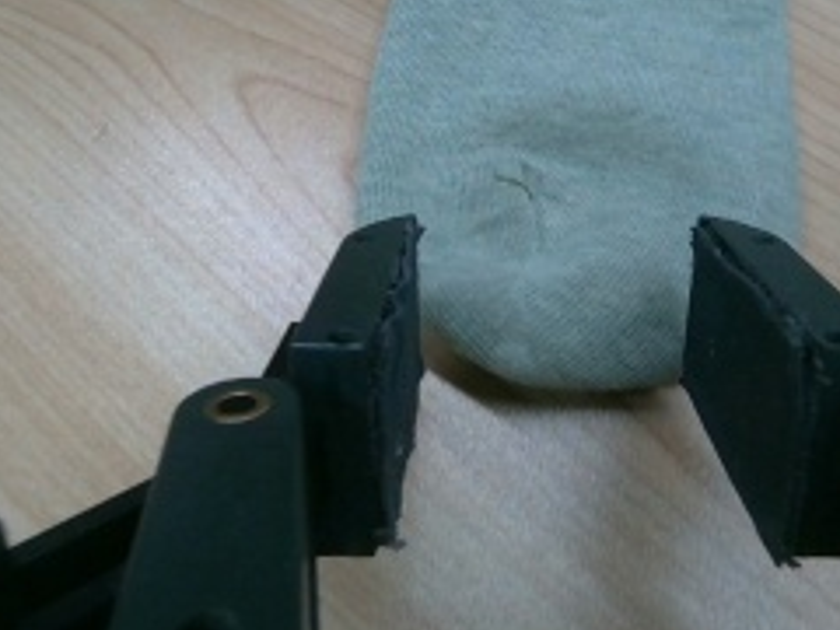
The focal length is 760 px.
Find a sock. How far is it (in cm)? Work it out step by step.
Position in the image: (579, 120)
Opposite edges: (372, 98), (789, 98)
Size in the image = 789 − 372 = 417 px
True size ≈ 8.1 cm
Depth = focal length × true size / size in the image = 760 × 8.1 / 417 = 14.8 cm
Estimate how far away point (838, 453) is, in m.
0.069
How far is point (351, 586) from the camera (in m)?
0.101
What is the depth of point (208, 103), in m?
0.141
